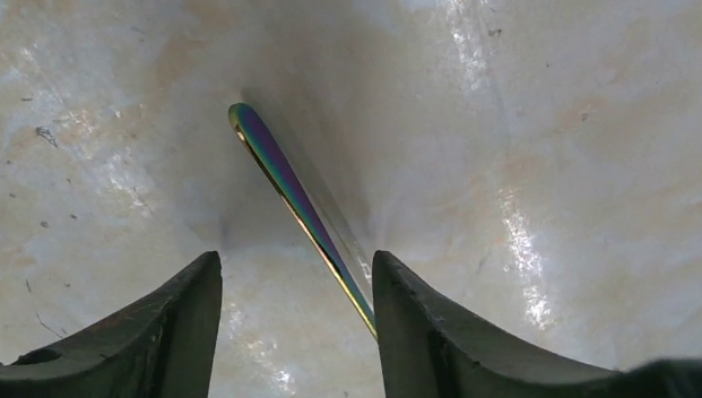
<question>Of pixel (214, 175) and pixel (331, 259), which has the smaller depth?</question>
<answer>pixel (214, 175)</answer>
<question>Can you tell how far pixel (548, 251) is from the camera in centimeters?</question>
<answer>16.4</answer>
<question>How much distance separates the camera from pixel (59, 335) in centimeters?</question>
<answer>16.9</answer>
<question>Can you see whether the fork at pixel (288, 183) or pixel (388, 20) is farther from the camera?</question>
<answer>fork at pixel (288, 183)</answer>
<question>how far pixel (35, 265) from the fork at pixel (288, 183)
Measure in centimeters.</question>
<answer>8.9</answer>
